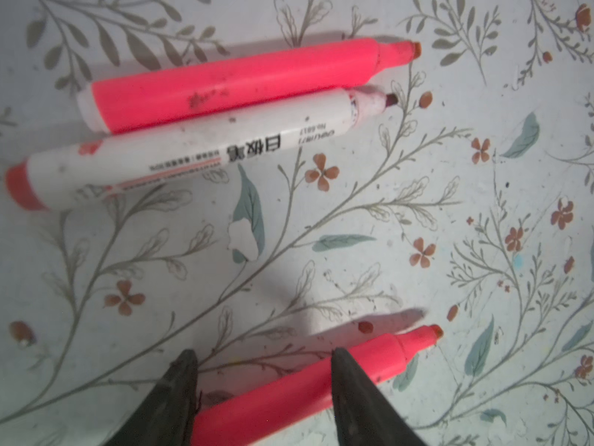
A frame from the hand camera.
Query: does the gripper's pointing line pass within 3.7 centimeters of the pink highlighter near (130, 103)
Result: No
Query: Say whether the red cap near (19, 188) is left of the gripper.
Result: Yes
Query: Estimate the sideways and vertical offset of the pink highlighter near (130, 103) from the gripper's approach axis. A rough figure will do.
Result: Left: 4 centimeters / up: 8 centimeters
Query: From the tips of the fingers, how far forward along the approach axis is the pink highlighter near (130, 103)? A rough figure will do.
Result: 2 centimeters
